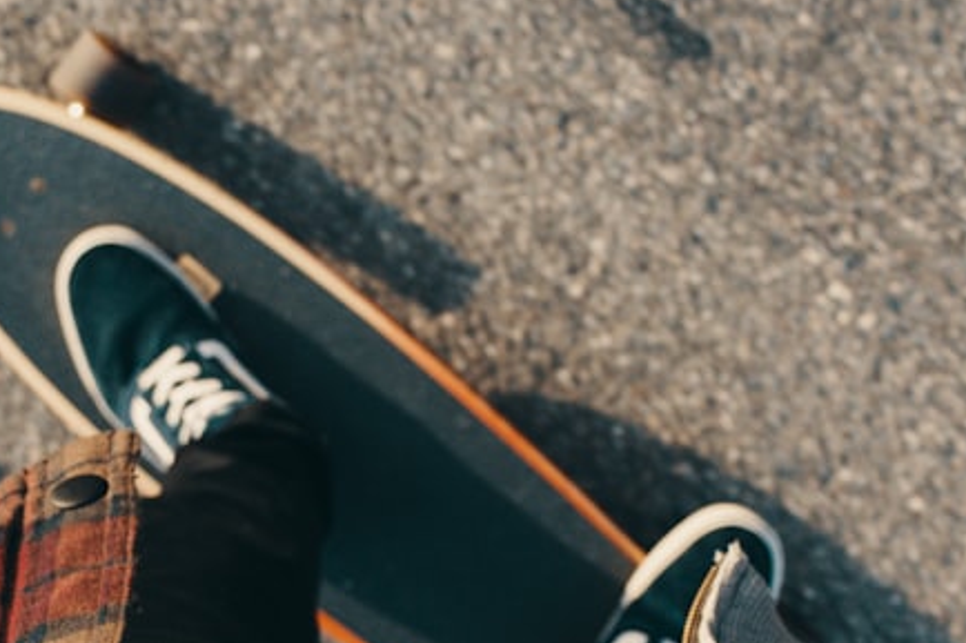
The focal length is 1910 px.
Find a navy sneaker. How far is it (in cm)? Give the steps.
Location: (148, 343)
Endpoints: (79, 236), (208, 434)
Size in the image = √((208 − 79)² + (434 − 236)²) = 236 px
True size ≈ 17.2 cm
Distance from the camera = focal length × true size / size in the image = 1910 × 17.2 / 236 = 139.2 cm
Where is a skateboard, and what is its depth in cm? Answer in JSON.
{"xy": [323, 348], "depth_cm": 140.6}
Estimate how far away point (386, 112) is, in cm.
138.7
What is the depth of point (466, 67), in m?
1.377
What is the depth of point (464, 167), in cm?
138.2
